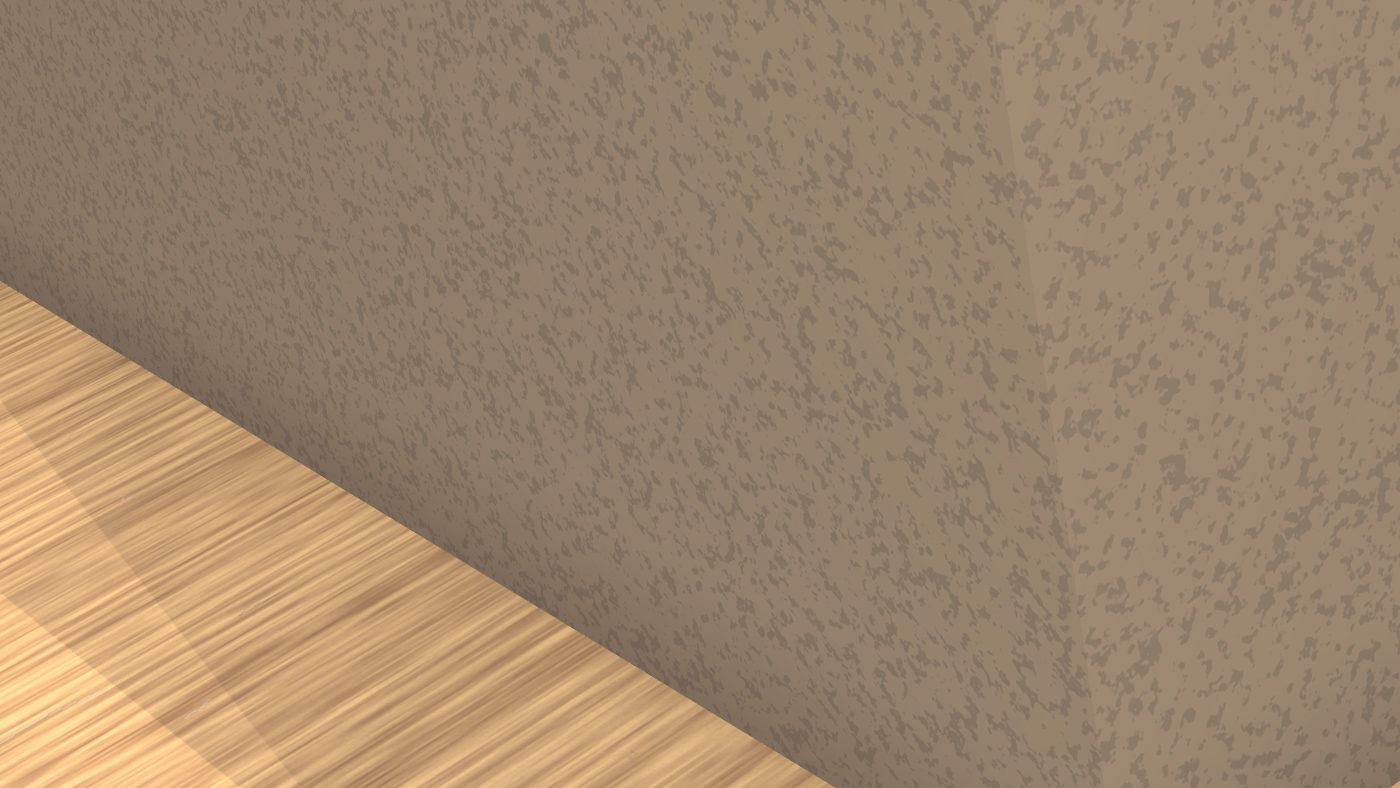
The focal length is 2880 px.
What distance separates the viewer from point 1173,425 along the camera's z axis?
0.444 metres

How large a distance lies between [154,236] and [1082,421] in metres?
0.339

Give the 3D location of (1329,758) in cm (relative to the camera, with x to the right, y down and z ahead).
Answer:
(10.7, 6.2, 49.1)

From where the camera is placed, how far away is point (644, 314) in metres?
0.518

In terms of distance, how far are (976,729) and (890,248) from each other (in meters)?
0.090

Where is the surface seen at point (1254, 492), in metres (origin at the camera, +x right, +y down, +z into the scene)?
(0.089, 0.016, 0.460)

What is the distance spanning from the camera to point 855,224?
1.474 feet

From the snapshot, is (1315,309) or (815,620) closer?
(1315,309)

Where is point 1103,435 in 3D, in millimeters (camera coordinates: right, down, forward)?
(61, 6, 435)

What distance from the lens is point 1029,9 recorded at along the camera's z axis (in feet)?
1.320

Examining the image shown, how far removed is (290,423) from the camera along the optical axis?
0.685 meters

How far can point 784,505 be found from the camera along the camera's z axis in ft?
1.657

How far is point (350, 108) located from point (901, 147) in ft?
0.607

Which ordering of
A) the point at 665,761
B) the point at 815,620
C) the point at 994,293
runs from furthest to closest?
the point at 665,761, the point at 815,620, the point at 994,293

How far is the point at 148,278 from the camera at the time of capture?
2.376ft

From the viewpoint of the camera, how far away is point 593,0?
1.596 ft

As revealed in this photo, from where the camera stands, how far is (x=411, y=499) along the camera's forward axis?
644mm

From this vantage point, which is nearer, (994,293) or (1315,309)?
(994,293)

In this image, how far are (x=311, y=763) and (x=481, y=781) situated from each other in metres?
0.039

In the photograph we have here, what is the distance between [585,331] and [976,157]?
0.140m

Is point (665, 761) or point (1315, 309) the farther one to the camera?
point (665, 761)

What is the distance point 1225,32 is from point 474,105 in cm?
16.4

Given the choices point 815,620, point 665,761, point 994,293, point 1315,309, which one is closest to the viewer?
point 994,293
